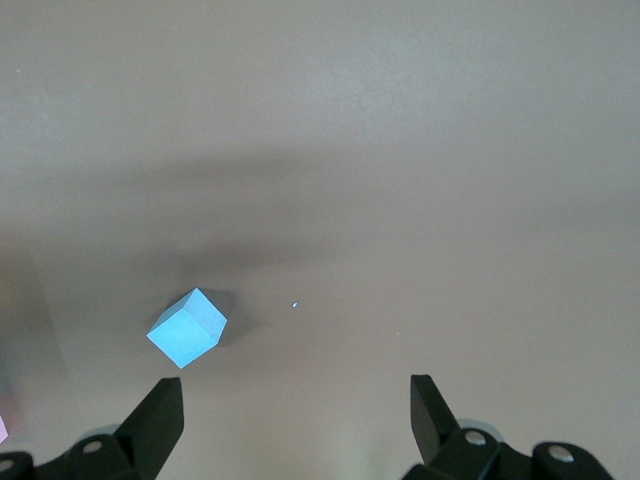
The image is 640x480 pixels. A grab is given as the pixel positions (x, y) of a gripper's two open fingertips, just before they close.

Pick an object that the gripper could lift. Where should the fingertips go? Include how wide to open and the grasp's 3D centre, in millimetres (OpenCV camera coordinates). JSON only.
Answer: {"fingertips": [[169, 298], [214, 348]], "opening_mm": 86, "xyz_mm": [-163, 104, 486]}

